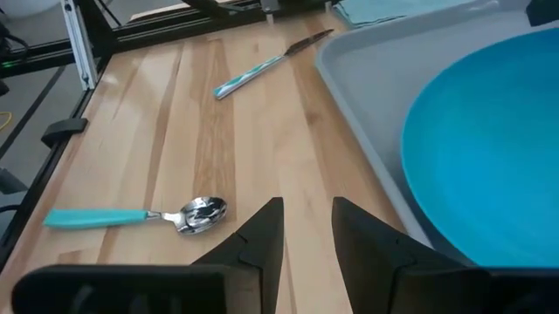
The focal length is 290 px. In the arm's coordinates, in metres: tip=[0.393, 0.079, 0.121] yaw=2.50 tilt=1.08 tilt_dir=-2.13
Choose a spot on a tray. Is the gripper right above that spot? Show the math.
Tray: at (379, 62)
Going straight down, the gripper lands at: (321, 304)
Gap right in the image ≈ 0.106 m
Gap up in the image ≈ 0.298 m
Image right, in the arm's axes = (cos(yaw), sin(yaw)) = (cos(2.50), sin(2.50)) = (-0.801, 0.598)
Image up, in the arm's axes = (-sin(yaw), cos(yaw)) = (-0.598, -0.801)
Move = gap right × image right + gap up × image up = 0.106 × (-0.801, 0.598) + 0.298 × (-0.598, -0.801) = (-0.263, -0.175) m
Target = tip + move = (0.393, 0.079) + (-0.263, -0.175) = (0.130, -0.096) m
Distance to move = √((-0.263)² + (-0.175)²) = 0.316 m
Lined up (within 0.02 m)? 0.316 ≥ 0.02, so no
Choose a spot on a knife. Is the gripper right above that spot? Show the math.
Knife: at (239, 81)
Going straight down, the gripper lands at: (321, 304)
Gap right in the image ≈ -0.089 m
Gap up in the image ≈ 0.290 m
Image right, in the arm's axes = (cos(yaw), sin(yaw)) = (cos(2.50), sin(2.50)) = (-0.801, 0.598)
Image up, in the arm's axes = (-sin(yaw), cos(yaw)) = (-0.598, -0.801)
Move = gap right × image right + gap up × image up = -0.089 × (-0.801, 0.598) + 0.290 × (-0.598, -0.801) = (-0.102, -0.286) m
Target = tip + move = (0.393, 0.079) + (-0.102, -0.286) = (0.291, -0.207) m
Distance to move = √((-0.102)² + (-0.286)²) = 0.304 m
Lined up (within 0.02 m)? 0.304 ≥ 0.02, so no
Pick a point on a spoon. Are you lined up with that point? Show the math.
Spoon: at (201, 214)
Going straight down, the gripper lands at: (321, 304)
Gap right in the image ≈ -0.101 m
Gap up in the image ≈ 0.074 m
Image right, in the arm's axes = (cos(yaw), sin(yaw)) = (cos(2.50), sin(2.50)) = (-0.801, 0.598)
Image up, in the arm's axes = (-sin(yaw), cos(yaw)) = (-0.598, -0.801)
Move = gap right × image right + gap up × image up = -0.101 × (-0.801, 0.598) + 0.074 × (-0.598, -0.801) = (0.037, -0.120) m
Target = tip + move = (0.393, 0.079) + (0.037, -0.120) = (0.430, -0.041) m
Distance to move = √(0.037² + (-0.120)²) = 0.126 m
Lined up (within 0.02 m)? 0.126 ≥ 0.02, so no
